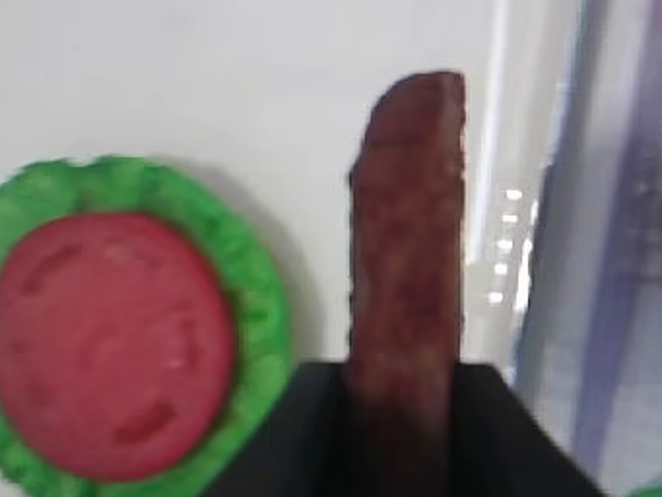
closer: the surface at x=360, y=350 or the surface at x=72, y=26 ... The surface at x=360, y=350
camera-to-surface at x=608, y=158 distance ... 28.7 cm
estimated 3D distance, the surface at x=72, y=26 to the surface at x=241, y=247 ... 10.3 cm
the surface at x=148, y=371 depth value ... 29.2 cm
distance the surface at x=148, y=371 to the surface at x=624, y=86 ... 16.9 cm
